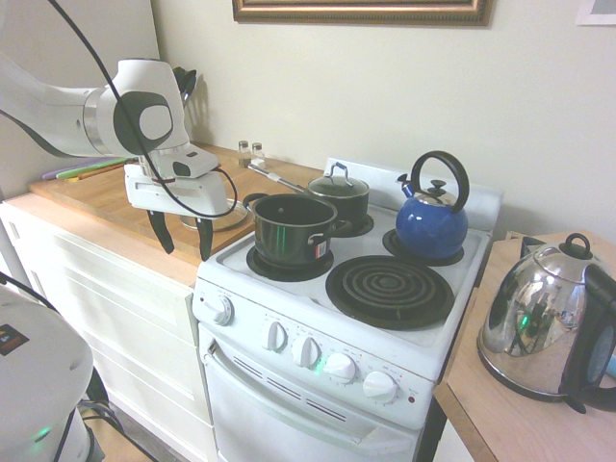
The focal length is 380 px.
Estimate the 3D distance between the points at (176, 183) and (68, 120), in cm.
18.0
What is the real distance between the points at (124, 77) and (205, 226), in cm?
26.3
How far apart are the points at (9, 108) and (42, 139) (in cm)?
6.2
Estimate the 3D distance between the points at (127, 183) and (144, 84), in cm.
21.8
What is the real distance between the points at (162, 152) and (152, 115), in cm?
9.1
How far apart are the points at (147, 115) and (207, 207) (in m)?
0.177
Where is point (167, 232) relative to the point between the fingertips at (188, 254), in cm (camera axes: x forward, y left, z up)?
-0.3, 3.8, 4.3
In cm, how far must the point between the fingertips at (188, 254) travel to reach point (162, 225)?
7.3
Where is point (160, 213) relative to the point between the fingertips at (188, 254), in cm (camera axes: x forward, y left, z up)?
-2.8, 4.3, 7.8
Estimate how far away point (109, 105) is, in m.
0.487
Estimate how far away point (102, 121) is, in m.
0.489
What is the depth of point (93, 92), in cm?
50.0
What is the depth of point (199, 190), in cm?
62.4
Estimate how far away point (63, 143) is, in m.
0.519
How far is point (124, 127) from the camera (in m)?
0.490
